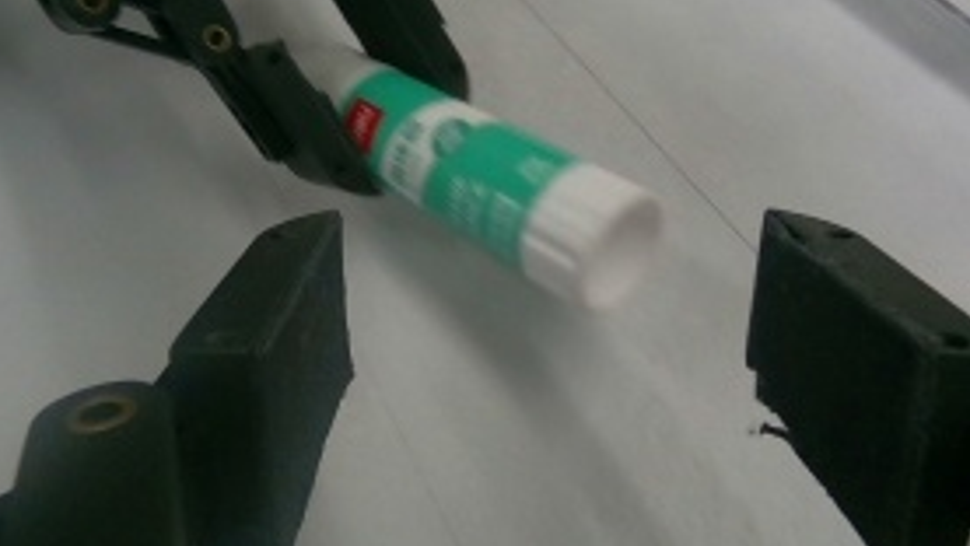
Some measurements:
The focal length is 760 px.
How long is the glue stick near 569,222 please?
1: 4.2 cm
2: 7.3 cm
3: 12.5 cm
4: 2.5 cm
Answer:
2
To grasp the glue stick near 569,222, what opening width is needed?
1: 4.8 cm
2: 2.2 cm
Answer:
2
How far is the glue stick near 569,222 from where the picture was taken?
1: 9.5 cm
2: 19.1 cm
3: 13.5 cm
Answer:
3
